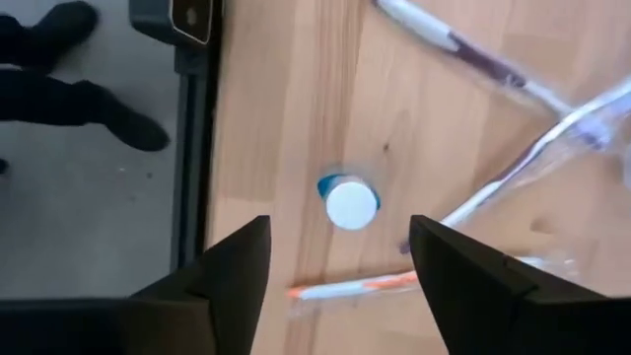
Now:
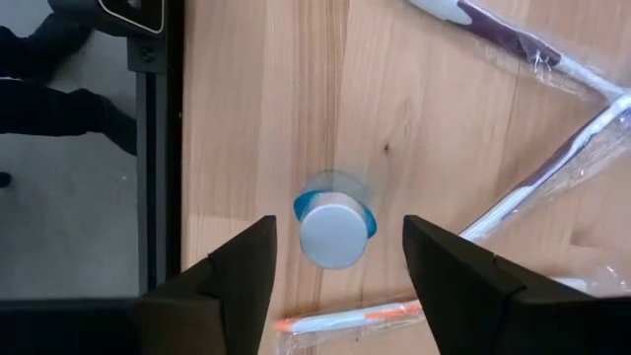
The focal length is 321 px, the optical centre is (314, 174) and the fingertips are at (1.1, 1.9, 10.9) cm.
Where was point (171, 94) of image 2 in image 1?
[208, 94]
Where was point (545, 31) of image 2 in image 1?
[515, 59]
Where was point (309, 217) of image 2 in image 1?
[332, 193]
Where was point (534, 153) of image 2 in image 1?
[503, 155]
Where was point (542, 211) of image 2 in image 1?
[509, 201]
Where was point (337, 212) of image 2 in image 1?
[354, 189]
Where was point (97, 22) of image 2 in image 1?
[160, 35]
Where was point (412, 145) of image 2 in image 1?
[407, 146]
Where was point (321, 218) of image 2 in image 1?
[342, 193]
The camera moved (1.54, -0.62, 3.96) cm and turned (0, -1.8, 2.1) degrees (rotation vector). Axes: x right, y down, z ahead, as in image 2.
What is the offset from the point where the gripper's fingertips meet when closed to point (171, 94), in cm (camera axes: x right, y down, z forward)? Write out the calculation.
Same point in image 1: (208, 94)
Lens distortion: small
With the camera's turn undone = (208, 94) rotated by (0, 1.8, -2.1) degrees = (216, 99)
Shift in x = 216 − 171 = 45 px
Pixels from centre = 216 − 314 = -98 px
Depth = (focal length × move right − pixels from centre × move ahead) / shift = (321 × 1.54 − (-98) × 3.96) / 45 = (494.34 − (-388.08)) / 45 = 882.42 / 45 = 19.6 cm
Right of the camera = (x − centre x) × depth / focal length = (171 − 314) × 19.6 / 321 = -8.7 cm
Down from the camera = (y − centre y) × depth / focal length = (94 − 174) × 19.6 / 321 = -4.9 cm
From the fingertips = (right, down, depth) − fingertips = (-8.7, -4.9, 19.6) − (1.1, 1.9, 10.9) = (-9.8, -6.8, 8.7) cm
Between the fingers? no
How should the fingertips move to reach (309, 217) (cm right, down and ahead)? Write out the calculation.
Same point in image 1: (332, 193)
Lens distortion: small
With the camera's turn undone = (332, 193) rotated by (0, 1.8, -2.1) degrees = (343, 192)
Shift in x = 343 − 309 = 34 px
Pixels from centre = 343 − 314 = 29 px
Depth = (focal length × move right − pixels from centre × move ahead) / shift = (321 × 1.54 − 29 × 3.96) / 34 = (494.34 − 114.84) / 34 = 379.5 / 34 = 11.2 cm
Right of the camera = (x − centre x) × depth / focal length = (309 − 314) × 11.2 / 321 = -0.2 cm
Down from the camera = (y − centre y) × depth / focal length = (217 − 174) × 11.2 / 321 = 1.5 cm
From the fingertips = (right, down, depth) − fingertips = (-0.2, 1.5, 11.2) − (1.1, 1.9, 10.9) = (-1.3, -0.4, 0.3) cm
Between the fingers? yes
